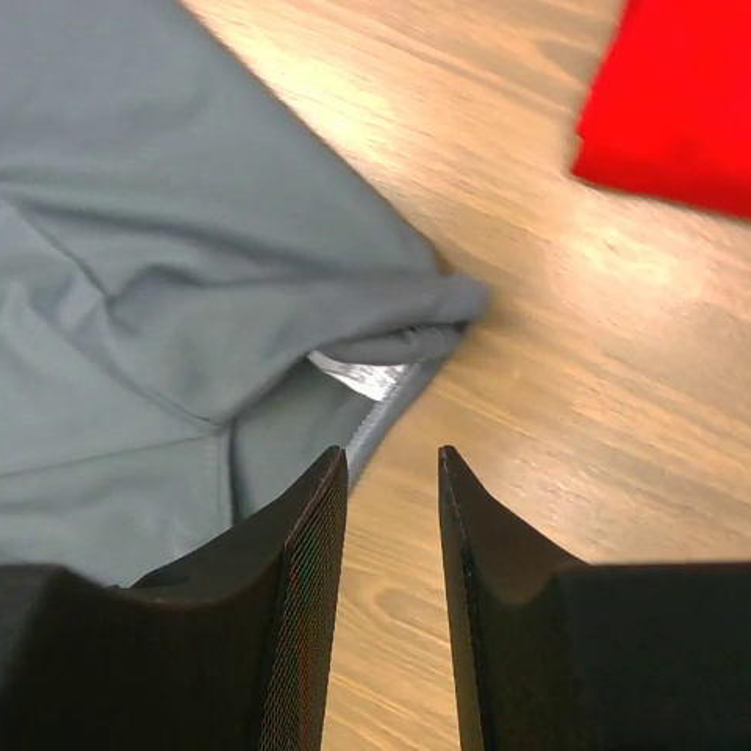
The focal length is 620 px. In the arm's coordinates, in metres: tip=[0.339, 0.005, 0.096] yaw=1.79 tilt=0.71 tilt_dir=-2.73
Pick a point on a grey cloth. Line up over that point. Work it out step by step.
Grey cloth: at (140, 246)
Spot straight below the gripper: (434, 392)
Error right in the image ≈ -0.115 m
Error up in the image ≈ 0.056 m
Image right, in the arm's axes = (cos(yaw), sin(yaw)) = (cos(1.79), sin(1.79)) = (-0.217, 0.976)
Image up, in the arm's axes = (-sin(yaw), cos(yaw)) = (-0.976, -0.217)
Move = error right · image right + error up · image up = -0.115 · (-0.217, 0.976) + 0.056 · (-0.976, -0.217) = (-0.030, -0.124) m
Target = tip + move = (0.339, 0.005) + (-0.030, -0.124) = (0.309, -0.119) m
Length of the move = √((-0.030)² + (-0.124)²) = 0.128 m
Lined up to begin with (within 0.02 m)? 0.128 ≥ 0.02, so no
